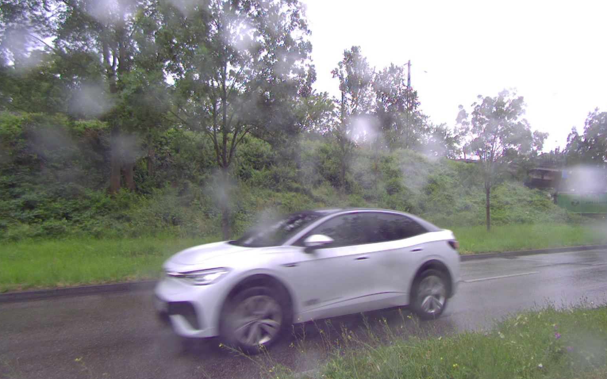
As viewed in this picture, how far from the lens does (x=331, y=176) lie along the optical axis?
2458 cm

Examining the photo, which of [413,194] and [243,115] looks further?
[413,194]

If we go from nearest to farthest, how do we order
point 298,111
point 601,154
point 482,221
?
point 298,111
point 482,221
point 601,154

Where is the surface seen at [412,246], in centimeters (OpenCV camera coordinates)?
(155, 78, 552)

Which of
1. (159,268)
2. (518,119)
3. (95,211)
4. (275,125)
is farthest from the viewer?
(518,119)

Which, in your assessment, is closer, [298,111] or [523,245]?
[298,111]

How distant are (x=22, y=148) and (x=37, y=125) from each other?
2638 mm

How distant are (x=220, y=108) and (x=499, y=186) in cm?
2813

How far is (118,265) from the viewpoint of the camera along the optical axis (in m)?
9.10

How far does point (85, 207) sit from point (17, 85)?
544 centimetres

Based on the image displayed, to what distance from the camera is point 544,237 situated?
17.2 meters

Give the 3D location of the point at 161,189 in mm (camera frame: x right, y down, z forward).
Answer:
(-6573, 9, 18246)

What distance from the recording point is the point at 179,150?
439 inches

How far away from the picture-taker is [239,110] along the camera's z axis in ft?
40.9

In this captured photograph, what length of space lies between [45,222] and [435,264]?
13008mm

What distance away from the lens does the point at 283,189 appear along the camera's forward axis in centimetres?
2083

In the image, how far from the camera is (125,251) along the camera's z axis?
10.9m

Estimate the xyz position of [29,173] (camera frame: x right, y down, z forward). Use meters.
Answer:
(-11.38, -0.63, 16.47)

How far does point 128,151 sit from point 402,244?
1571cm

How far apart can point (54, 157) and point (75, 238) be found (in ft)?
22.8

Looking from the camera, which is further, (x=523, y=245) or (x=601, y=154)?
(x=601, y=154)

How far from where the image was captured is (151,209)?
1559cm

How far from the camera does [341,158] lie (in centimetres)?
2334
